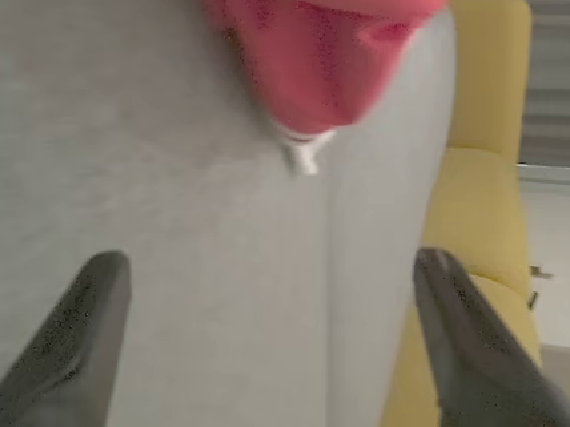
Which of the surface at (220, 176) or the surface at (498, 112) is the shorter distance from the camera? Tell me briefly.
Going with the surface at (220, 176).
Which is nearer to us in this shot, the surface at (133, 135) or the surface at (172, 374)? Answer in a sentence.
The surface at (133, 135) is nearer the lens.
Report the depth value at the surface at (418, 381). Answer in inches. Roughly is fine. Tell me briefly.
About 51 inches.
